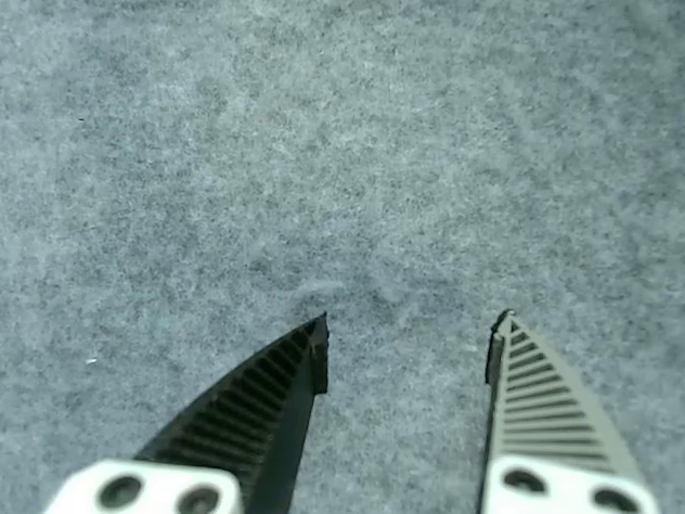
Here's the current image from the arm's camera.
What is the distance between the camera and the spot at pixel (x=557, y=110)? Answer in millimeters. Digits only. 143
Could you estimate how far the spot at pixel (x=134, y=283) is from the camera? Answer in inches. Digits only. 6.1
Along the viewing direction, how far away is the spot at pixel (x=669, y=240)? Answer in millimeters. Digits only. 134
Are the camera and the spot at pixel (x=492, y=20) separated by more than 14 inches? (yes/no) no
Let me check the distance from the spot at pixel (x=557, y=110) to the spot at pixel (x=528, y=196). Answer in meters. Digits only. 0.027
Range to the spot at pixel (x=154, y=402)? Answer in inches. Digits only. 5.9
